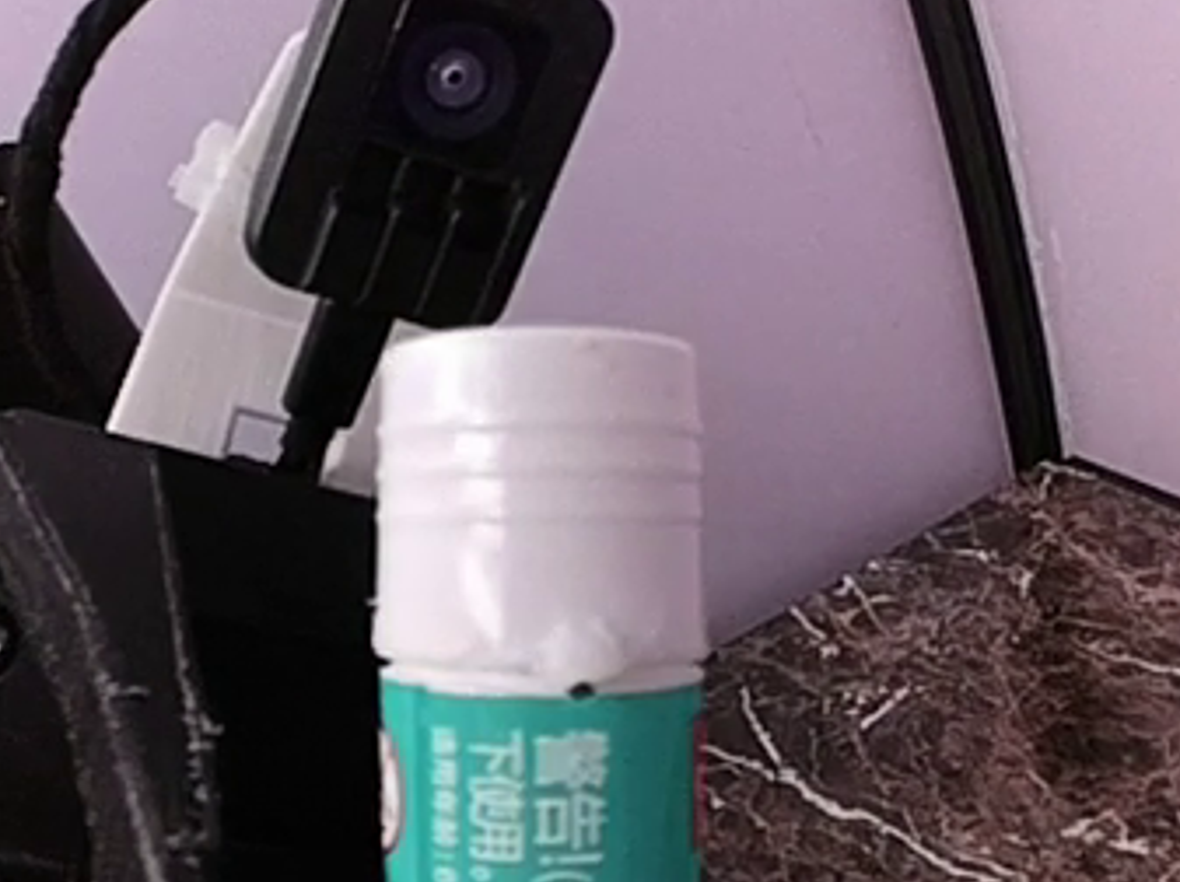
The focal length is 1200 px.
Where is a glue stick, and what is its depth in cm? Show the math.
Pixel: (540, 614)
Edge pixels: (383, 829), (695, 829)
Span in the image = 695 − 383 = 312 px
Real span ≈ 2.1 cm
Depth = focal length × real span ÷ span in the image = 1200 × 2.1 ÷ 312 = 8.1 cm
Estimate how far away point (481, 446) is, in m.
0.076
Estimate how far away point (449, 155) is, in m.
0.151
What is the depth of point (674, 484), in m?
0.080
